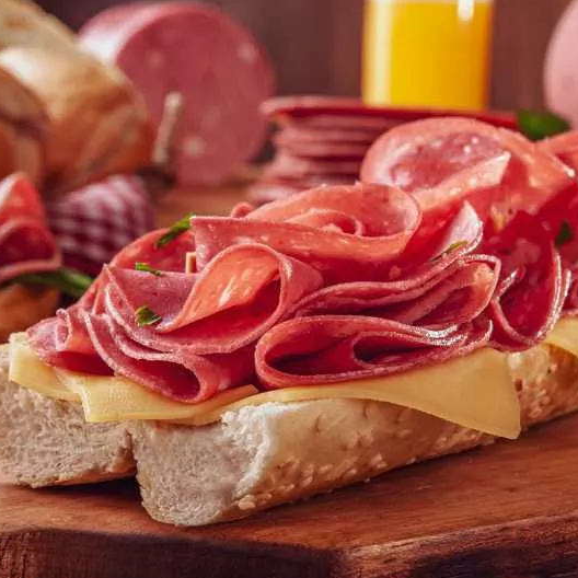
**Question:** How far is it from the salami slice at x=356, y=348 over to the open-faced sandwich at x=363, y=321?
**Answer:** Best guess: 1.7cm.

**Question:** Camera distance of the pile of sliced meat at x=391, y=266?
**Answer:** Its depth is about 56.5cm.

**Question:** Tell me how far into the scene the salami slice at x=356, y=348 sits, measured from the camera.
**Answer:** Around 55.6cm.

